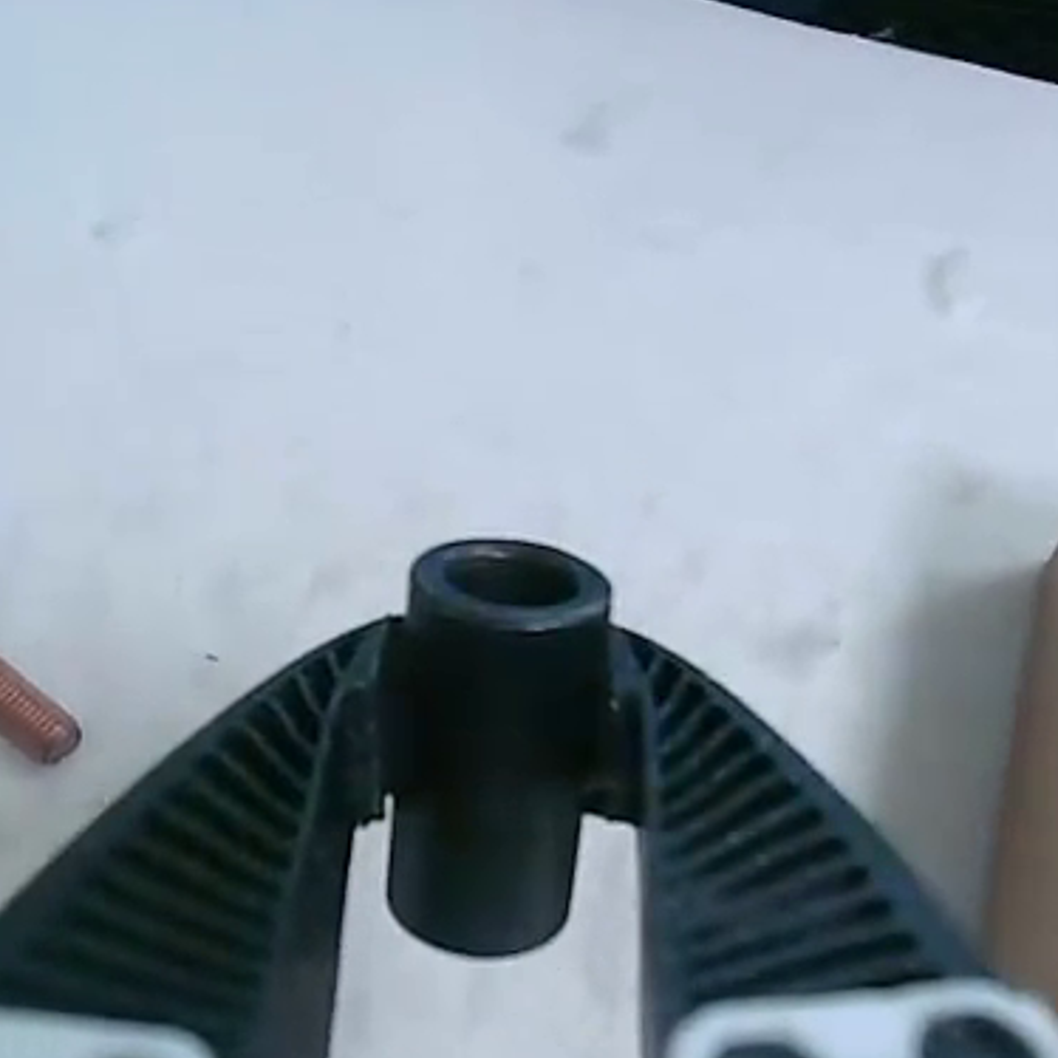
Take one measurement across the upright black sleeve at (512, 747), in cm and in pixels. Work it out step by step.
Physical size: about 4.1 cm
Opposite edges: (512, 541), (512, 954)
Size in pixels = 954 - 541 = 413 px
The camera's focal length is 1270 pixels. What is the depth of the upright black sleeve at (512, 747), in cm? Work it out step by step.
Depth = focal length * physical size / size in pixels = 1270 * 4.1 / 413 = 12.6 cm
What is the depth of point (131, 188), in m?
0.38
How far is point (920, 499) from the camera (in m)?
0.30
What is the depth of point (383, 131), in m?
0.41
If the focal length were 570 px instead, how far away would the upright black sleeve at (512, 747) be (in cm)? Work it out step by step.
Depth = focal length * physical size / size in pixels = 570 * 4.1 / 413 = 5.7 cm
